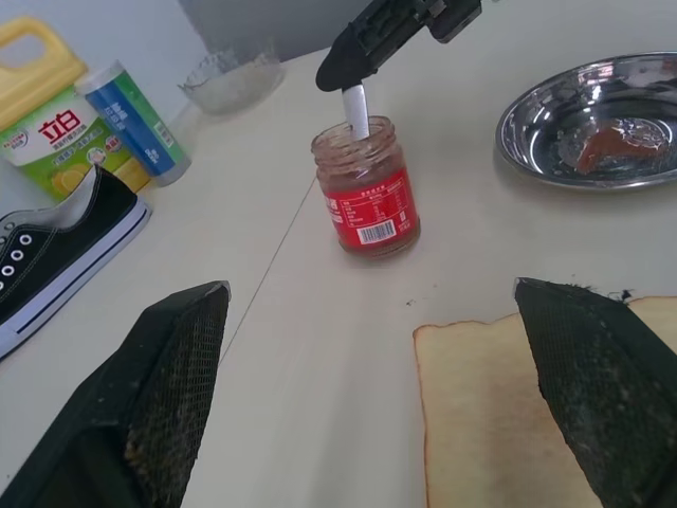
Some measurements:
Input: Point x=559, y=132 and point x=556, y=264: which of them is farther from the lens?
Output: Point x=559, y=132
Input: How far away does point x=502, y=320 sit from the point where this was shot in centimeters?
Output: Roughly 20.8 cm
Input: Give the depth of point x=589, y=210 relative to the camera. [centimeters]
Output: Roughly 24.3 cm
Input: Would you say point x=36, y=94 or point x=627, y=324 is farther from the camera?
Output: Point x=36, y=94
